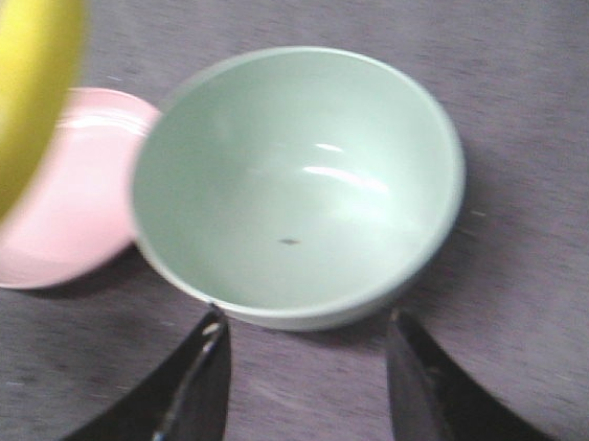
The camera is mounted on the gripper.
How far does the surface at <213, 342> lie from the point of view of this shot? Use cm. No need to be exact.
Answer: 10 cm
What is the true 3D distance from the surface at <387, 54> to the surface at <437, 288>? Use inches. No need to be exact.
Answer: 10 in
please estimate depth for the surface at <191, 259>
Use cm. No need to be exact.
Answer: 33 cm
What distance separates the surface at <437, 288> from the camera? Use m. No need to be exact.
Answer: 0.35 m
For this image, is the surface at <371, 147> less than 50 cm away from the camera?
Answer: Yes
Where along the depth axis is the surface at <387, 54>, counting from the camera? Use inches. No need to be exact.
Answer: 19 in
